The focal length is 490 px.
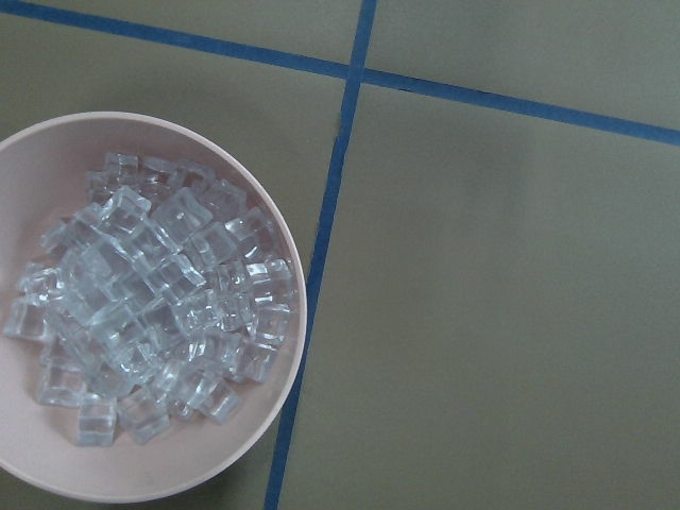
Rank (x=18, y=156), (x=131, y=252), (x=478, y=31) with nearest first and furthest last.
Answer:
(x=18, y=156), (x=131, y=252), (x=478, y=31)

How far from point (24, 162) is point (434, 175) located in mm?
247

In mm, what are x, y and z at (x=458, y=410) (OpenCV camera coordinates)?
(83, 112, 349)

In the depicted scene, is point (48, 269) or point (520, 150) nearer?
point (48, 269)

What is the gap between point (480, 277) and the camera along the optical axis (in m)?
0.346

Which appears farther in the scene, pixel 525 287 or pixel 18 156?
pixel 525 287

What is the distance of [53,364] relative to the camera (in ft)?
0.979

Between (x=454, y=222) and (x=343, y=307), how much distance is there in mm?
98

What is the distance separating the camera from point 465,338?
34.8cm

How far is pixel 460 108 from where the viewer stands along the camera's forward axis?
0.341 m

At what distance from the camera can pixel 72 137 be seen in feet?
0.853

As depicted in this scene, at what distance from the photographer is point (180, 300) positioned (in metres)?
0.288

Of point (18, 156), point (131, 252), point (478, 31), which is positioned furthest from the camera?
point (478, 31)

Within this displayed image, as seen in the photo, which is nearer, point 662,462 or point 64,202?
point 64,202

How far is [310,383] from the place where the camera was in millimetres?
348

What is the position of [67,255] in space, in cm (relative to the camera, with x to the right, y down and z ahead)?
(-16.3, 0.1, 29.2)

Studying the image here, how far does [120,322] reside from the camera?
28.9 cm

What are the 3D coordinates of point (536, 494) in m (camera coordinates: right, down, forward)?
(0.140, 0.173, 0.352)

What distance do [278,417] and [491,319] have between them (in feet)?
0.543

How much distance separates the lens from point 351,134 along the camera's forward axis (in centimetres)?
34.1

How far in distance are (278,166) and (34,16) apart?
0.198 m

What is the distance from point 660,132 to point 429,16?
7.10 inches

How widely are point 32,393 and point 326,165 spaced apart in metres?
0.233
